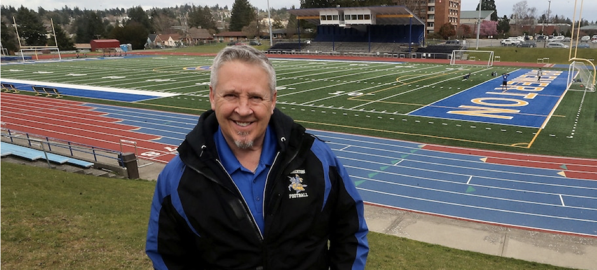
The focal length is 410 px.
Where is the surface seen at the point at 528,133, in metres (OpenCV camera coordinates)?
(9.11, -0.04, 16.05)

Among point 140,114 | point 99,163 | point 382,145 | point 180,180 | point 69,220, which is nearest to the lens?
point 180,180

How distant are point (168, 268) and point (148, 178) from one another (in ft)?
33.8

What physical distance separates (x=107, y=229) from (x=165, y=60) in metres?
52.7

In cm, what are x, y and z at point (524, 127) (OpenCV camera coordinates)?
(952, -32, 1708)

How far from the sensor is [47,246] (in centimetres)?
525

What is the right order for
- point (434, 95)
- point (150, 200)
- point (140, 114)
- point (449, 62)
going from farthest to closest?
point (449, 62), point (434, 95), point (140, 114), point (150, 200)

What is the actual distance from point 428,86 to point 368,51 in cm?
3206

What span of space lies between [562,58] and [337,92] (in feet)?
120

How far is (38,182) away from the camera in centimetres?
862

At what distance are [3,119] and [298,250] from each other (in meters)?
22.7

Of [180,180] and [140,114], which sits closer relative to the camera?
[180,180]

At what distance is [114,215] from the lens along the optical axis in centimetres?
703

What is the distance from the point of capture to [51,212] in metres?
6.50

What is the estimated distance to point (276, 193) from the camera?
204cm

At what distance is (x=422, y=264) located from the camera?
6.36 m

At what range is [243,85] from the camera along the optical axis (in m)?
2.02

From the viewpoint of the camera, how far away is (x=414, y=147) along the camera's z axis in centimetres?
1448

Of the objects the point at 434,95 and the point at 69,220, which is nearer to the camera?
the point at 69,220

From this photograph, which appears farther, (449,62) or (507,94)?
(449,62)

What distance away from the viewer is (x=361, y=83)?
30.3 metres

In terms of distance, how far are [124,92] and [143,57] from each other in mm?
40287

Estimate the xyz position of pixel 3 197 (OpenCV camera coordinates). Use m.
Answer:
(-5.03, 1.07, 6.93)
